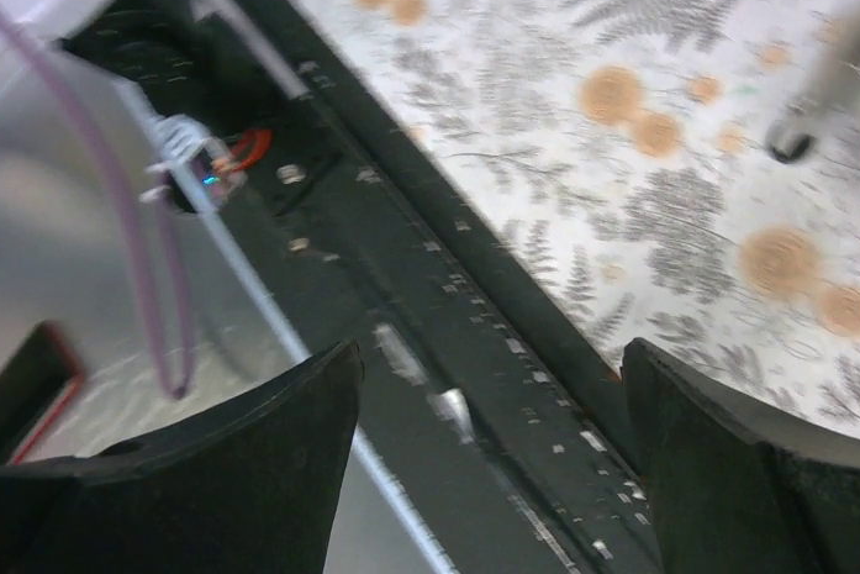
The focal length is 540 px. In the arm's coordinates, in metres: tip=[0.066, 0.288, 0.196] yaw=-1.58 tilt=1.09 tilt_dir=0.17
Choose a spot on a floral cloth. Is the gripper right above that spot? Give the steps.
Floral cloth: at (587, 95)
Going straight down, the gripper lands at: (592, 368)
Gap right in the image ≈ 0.003 m
Gap up in the image ≈ 0.177 m
Image right, in the arm's axes = (cos(yaw), sin(yaw)) = (cos(-1.58), sin(-1.58)) = (-0.009, -1.000)
Image up, in the arm's axes = (-sin(yaw), cos(yaw)) = (1.000, -0.009)
Move = gap right · image right + gap up · image up = 0.003 · (-0.009, -1.000) + 0.177 · (1.000, -0.009) = (0.177, -0.005) m
Goal = tip + move = (0.066, 0.288) + (0.177, -0.005) = (0.243, 0.283) m
Distance to move = √(0.177² + (-0.005)²) = 0.177 m
Lined up (within 0.02 m)? 0.177 ≥ 0.02, so no
